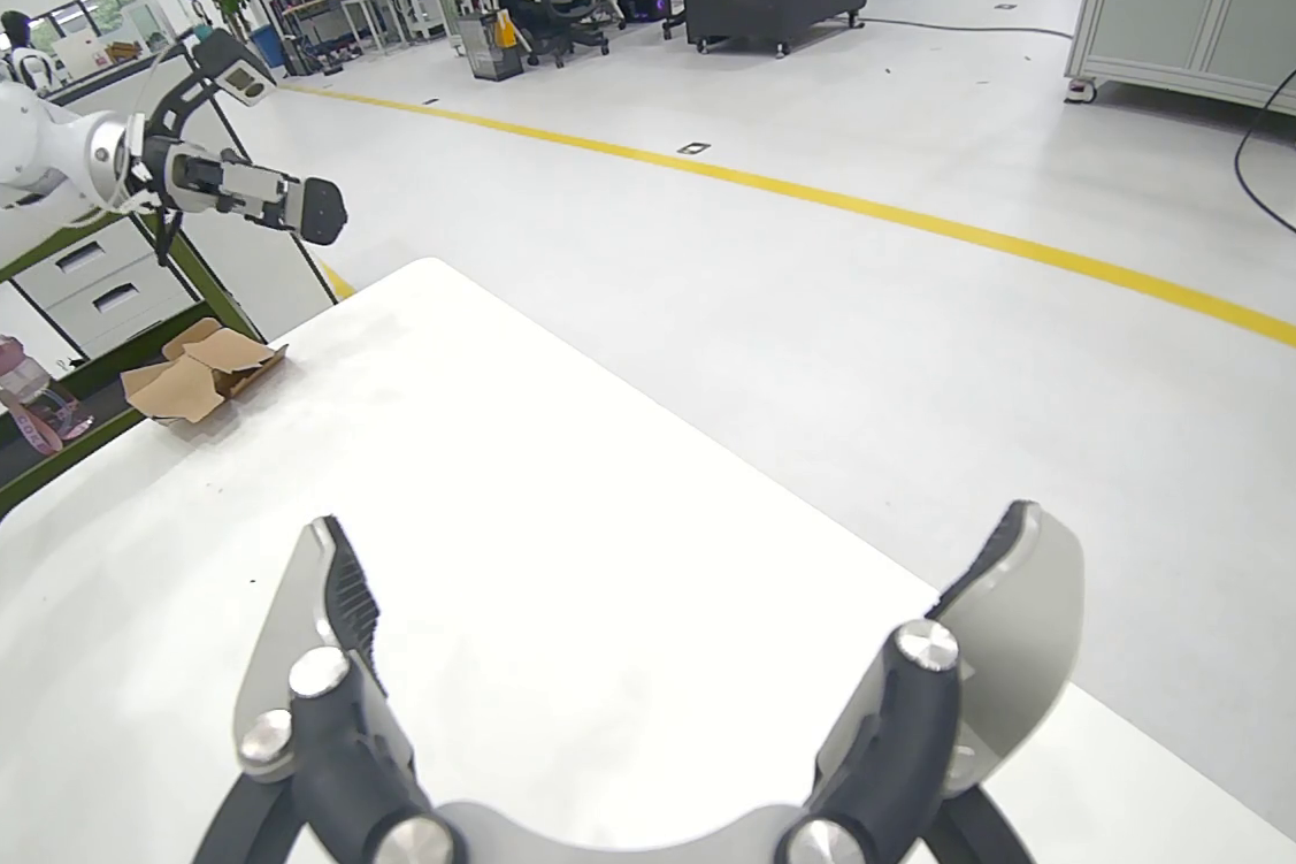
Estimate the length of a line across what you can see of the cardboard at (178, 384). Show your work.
Actual span ~ 13.5 cm
Opposite edges: (140, 411), (248, 337)
Span in the image = sqrt((248 - 140)**2 + (411 - 337)**2) = 131 px
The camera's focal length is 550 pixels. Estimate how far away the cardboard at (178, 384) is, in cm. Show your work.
Depth = focal length * actual span / span in the image = 550 * 13.5 / 131 = 56.7 cm
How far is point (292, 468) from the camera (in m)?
0.494
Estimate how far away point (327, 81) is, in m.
4.255
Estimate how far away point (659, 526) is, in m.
0.385
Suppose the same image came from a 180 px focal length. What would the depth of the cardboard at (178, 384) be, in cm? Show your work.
Depth = focal length * actual span / span in the image = 180 * 13.5 / 131 = 18.5 cm
